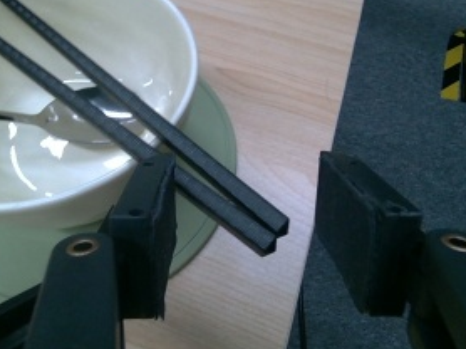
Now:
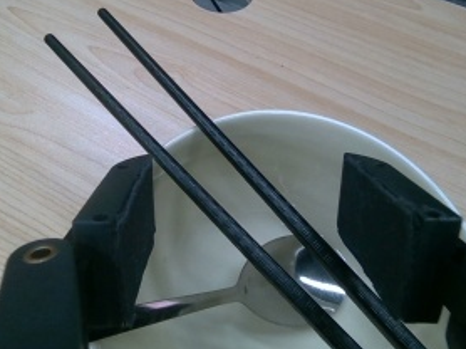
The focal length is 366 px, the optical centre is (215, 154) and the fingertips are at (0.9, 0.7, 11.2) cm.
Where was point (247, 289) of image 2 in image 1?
[48, 119]
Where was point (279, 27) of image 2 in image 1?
out of view
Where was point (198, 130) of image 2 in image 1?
out of view
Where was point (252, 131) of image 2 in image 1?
out of view
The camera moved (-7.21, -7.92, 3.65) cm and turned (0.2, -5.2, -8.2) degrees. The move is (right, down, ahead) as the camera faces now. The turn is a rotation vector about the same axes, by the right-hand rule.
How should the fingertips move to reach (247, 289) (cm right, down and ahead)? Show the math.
In image 1: (48, 119)
Lens distortion: small
With the camera's turn undone = (48, 119) rotated by (-0.2, 5.2, 8.2) degrees = (93, 101)
Shift in y = 101 - 289 = -188 px
Pixels from centre = 101 - 154 = -53 px
Depth = (focal length · move down - pixels from centre · move ahead) / shift = (366 · (-7.92) - (-53) · 3.65) / (-188) = (-2898.72 - (-193.45)) / (-188) = -2705.27 / (-188) = 14.4 cm
Right of the camera = (x - centre x) · depth / focal length = (247 - 215) · 14.4 / 366 = 1.3 cm
Down from the camera = (y - centre y) · depth / focal length = (289 - 154) · 14.4 / 366 = 5.3 cm
From the fingertips = (right, down, depth) - fingertips = (1.3, 5.3, 14.4) - (0.9, 0.7, 11.2) = (0.4, 4.6, 3.2) cm
Would closing now pinch that exact spot? no
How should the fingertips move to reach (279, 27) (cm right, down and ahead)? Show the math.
In image 1: out of view, so can't triangulate
Depth ≈ 26.6 cm
Right of the camera = (x - centre x) · depth / focal length = (279 - 215) · 26.6 / 366 = 4.7 cm
Down from the camera = (y - centre y) · depth / focal length = (27 - 154) · 26.6 / 366 = -9.2 cm
From the fingertips = (right, down, depth) - fingertips = (4.7, -9.2, 26.6) - (0.9, 0.7, 11.2) = (3.8, -9.9, 15.4) cm
Would closing now pinch that exact spot? no
